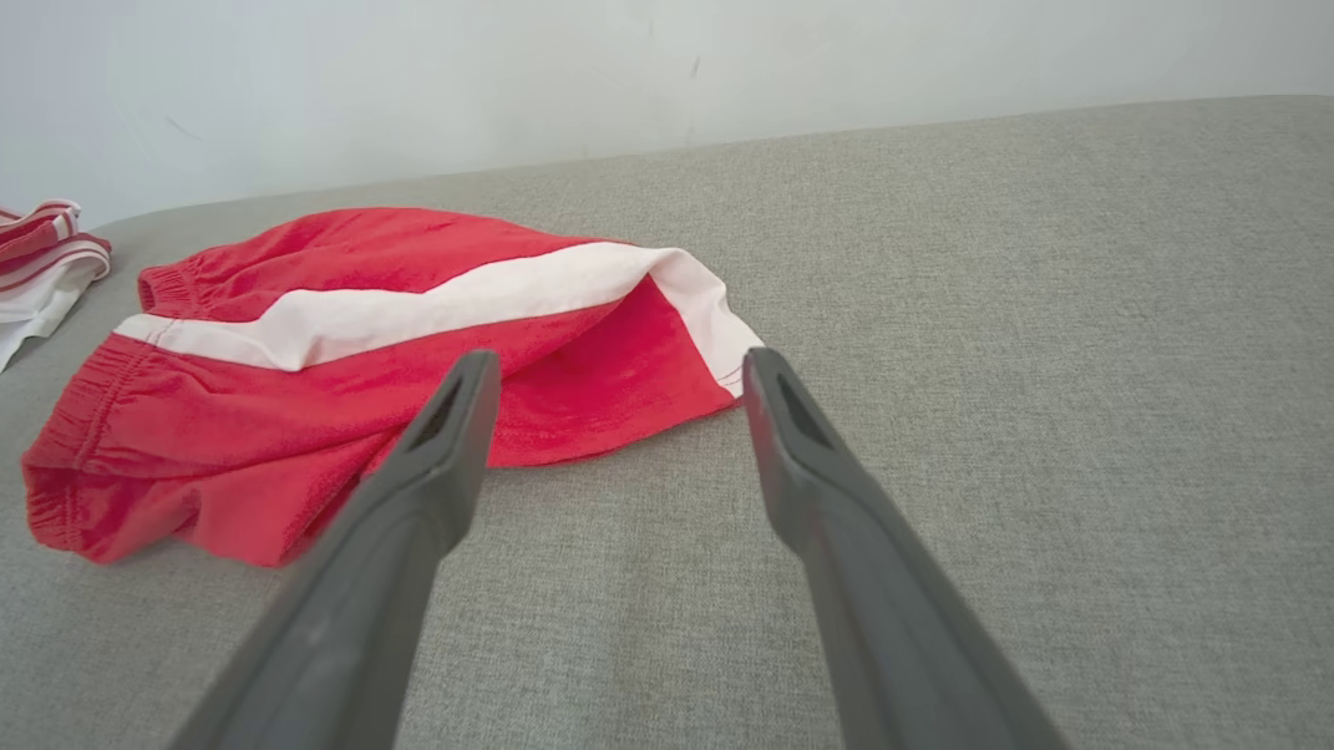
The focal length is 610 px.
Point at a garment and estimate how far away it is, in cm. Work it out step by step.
Pixel: (244, 399)
Opposite edges: (26, 479), (690, 258)
Size in pixels = √((690 − 26)² + (479 − 258)²) = 700 px
Actual size ≈ 26.5 cm
Distance = focal length × actual size ÷ size in pixels = 610 × 26.5 ÷ 700 = 23.1 cm
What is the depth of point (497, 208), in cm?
38.0
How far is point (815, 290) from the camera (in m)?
0.26
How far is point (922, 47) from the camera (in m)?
0.48
